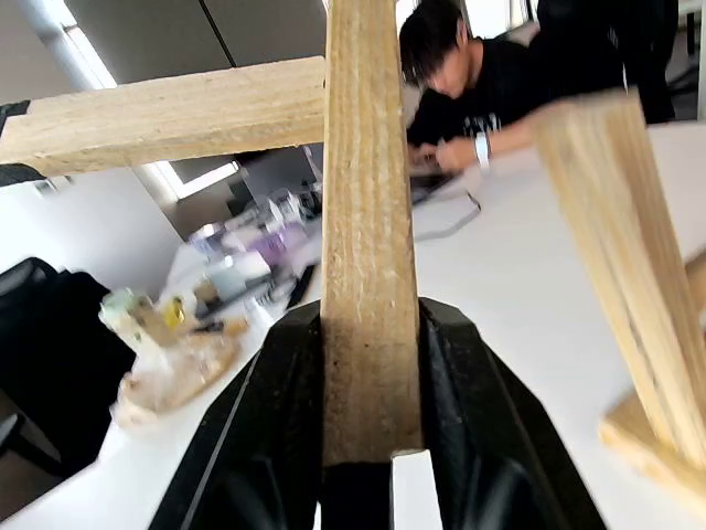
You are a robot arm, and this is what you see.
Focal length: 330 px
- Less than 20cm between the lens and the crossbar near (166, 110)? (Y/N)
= Y.
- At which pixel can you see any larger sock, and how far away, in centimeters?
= Not in frame.
